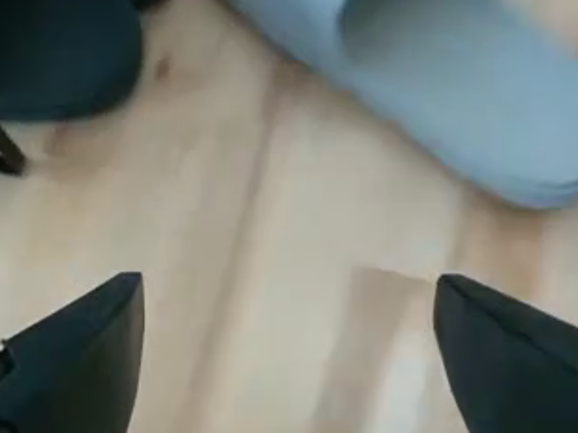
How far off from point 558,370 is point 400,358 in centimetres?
21.6

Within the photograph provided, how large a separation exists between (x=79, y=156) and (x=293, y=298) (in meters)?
0.138

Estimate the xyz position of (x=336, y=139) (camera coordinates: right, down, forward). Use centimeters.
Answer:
(2.5, -4.1, 32.5)

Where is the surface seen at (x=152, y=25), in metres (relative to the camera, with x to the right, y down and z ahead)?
(-0.081, -0.113, 0.351)

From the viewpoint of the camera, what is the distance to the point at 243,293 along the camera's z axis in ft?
0.966

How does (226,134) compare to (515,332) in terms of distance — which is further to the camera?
(226,134)

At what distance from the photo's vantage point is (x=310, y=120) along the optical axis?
32.9 cm

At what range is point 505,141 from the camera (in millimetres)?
302

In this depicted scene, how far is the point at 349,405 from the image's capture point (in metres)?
0.278

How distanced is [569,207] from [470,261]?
0.194 feet

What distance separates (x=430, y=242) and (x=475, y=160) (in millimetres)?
45

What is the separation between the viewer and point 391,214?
0.310m

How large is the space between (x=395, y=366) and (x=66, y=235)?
0.566ft

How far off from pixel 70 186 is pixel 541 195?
9.22 inches

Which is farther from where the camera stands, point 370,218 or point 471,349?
point 370,218

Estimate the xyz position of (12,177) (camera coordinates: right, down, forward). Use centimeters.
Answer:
(-14.9, -2.1, 31.4)

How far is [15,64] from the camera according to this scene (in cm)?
31.0

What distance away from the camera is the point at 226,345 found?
0.936ft

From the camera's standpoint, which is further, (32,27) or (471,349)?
(32,27)

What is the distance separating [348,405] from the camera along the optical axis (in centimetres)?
27.8

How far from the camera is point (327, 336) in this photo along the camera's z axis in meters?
0.288
